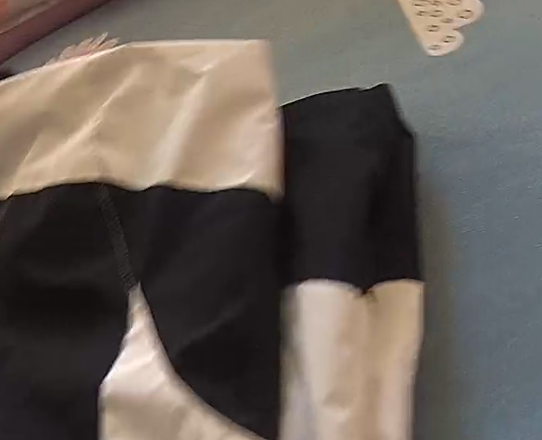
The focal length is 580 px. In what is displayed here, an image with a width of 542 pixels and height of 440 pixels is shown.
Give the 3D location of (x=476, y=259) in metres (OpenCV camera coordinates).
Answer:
(0.101, 0.017, 0.280)

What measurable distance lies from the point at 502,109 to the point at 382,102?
0.078 meters

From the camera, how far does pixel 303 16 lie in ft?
1.673

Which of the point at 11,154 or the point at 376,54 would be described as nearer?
the point at 11,154

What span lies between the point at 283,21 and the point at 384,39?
0.389 feet

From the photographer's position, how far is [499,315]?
0.840 ft

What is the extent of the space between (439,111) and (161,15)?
40.4cm

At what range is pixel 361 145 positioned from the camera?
0.302m

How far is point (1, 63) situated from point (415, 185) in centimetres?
68.0

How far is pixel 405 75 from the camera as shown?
0.397 m

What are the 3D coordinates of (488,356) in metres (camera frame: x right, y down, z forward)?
(0.097, 0.057, 0.245)

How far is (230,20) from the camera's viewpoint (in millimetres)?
564

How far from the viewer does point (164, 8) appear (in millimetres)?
659

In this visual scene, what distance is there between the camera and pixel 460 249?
0.288 m

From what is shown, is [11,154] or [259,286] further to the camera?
[11,154]

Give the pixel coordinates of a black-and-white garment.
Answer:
(151, 283)

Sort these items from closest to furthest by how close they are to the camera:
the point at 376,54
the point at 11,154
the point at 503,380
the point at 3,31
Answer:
the point at 503,380, the point at 11,154, the point at 376,54, the point at 3,31

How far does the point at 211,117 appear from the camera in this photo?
1.035 ft
